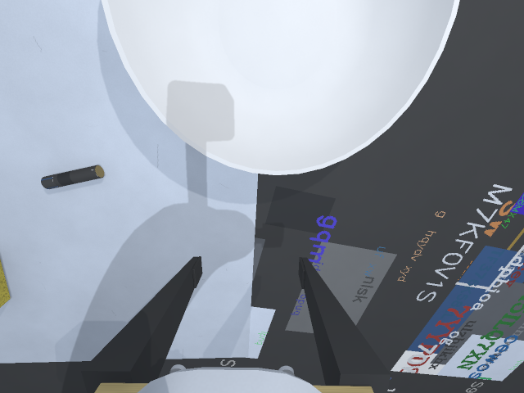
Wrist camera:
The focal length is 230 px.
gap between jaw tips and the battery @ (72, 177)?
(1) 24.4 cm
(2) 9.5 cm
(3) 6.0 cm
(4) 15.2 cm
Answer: (4)
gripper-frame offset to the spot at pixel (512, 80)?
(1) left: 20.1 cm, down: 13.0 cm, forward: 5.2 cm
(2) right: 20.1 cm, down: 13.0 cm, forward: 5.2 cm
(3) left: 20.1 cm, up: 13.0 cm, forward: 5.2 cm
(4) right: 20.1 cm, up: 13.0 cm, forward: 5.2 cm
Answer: (4)
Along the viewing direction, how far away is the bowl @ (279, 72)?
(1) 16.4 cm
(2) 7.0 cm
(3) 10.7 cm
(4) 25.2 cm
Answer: (1)
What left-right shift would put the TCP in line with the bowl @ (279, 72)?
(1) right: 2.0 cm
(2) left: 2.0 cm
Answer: (1)
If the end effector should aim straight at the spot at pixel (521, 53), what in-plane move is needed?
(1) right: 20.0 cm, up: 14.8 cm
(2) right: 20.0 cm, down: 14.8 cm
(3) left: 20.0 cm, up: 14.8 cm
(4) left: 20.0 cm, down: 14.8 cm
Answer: (1)
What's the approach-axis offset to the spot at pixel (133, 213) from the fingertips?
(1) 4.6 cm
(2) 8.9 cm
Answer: (1)
